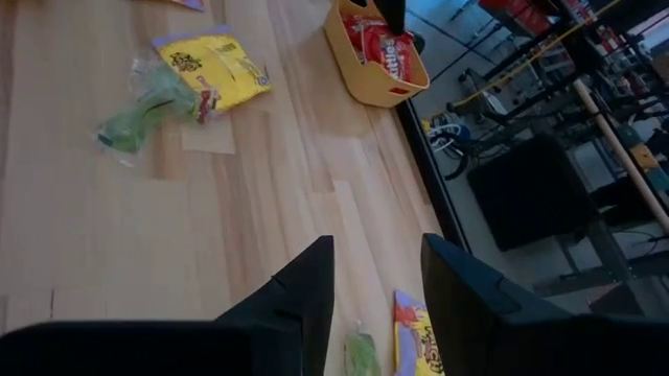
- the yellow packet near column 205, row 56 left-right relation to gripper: Left.
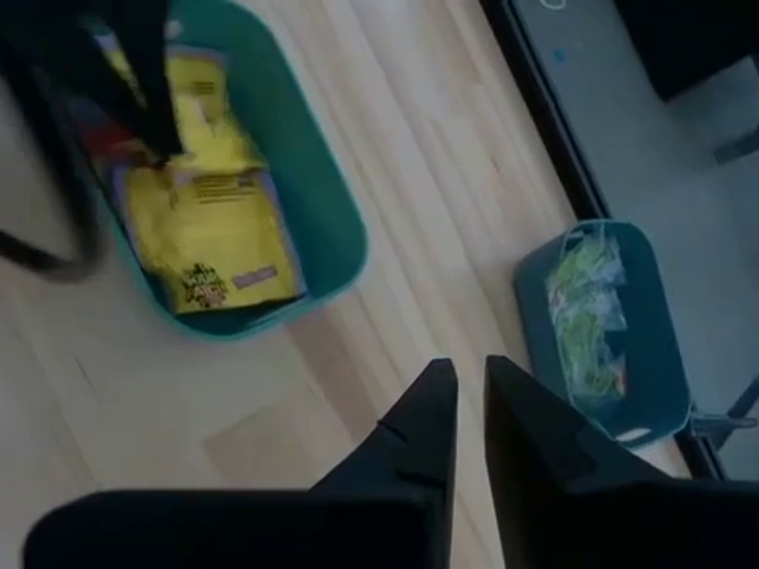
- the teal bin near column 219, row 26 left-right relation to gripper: Left.
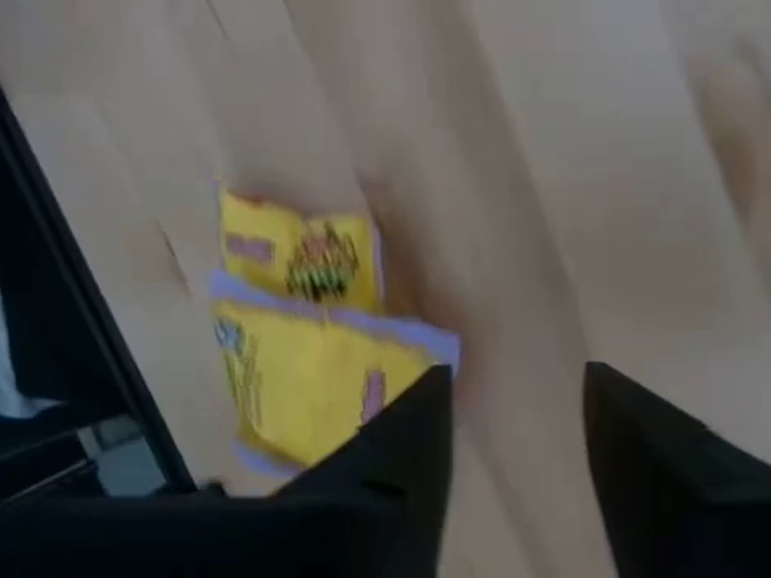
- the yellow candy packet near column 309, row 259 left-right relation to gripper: Left.
